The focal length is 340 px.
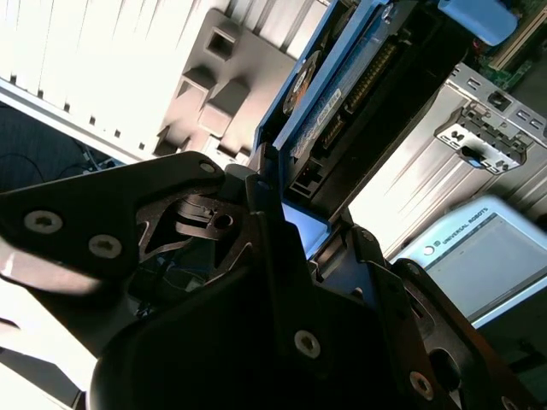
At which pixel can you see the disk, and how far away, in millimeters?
(329, 97), 135 millimeters

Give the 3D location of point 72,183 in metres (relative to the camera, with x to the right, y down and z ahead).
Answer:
(-0.046, -0.005, 0.077)

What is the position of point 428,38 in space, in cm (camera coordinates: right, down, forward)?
(5.1, -5.4, 11.0)

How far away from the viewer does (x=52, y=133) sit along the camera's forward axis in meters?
1.381

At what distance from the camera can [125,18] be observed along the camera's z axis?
423mm

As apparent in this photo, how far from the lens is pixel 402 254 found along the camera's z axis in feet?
1.778

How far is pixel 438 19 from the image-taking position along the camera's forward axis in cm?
10.7

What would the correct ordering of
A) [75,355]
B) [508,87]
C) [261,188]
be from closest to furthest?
[75,355] < [261,188] < [508,87]

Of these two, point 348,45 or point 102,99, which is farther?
point 102,99

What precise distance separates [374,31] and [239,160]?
1.257ft

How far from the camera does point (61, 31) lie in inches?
17.19

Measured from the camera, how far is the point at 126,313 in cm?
6.8

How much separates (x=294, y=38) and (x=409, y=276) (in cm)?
38.0

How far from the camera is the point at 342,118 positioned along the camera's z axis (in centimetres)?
12.6

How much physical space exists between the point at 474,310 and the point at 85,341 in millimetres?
693

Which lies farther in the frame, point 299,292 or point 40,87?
point 40,87

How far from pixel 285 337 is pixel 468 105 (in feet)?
1.130

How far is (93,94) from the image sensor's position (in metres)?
0.479
